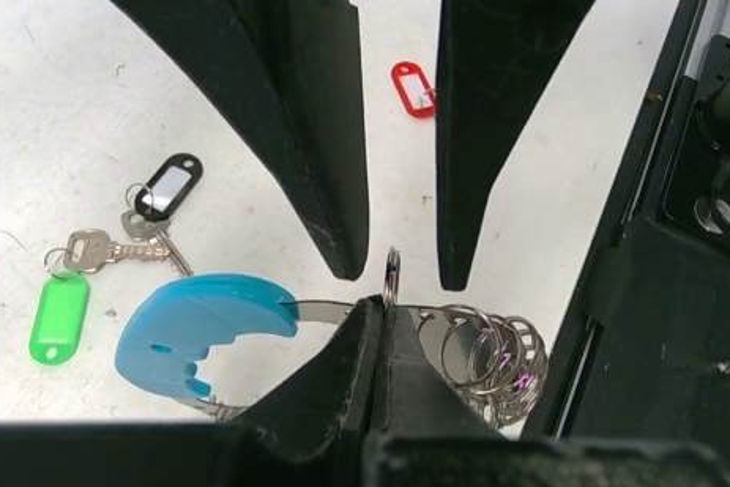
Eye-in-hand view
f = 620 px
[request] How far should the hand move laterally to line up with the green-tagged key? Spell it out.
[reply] Seventeen centimetres left
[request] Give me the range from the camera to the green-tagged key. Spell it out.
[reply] Thirty-one centimetres
